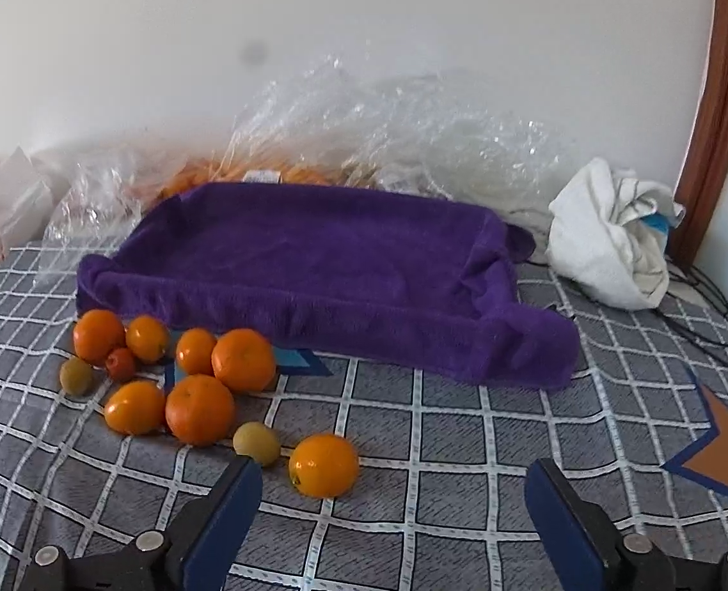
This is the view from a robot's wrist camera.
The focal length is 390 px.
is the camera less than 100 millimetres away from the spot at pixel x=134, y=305 No
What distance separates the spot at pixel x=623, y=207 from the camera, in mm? 331
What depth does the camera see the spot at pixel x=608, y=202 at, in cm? 33
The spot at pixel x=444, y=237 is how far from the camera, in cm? 39
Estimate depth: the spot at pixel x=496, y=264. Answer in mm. 302
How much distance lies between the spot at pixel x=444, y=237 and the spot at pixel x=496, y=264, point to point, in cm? 10
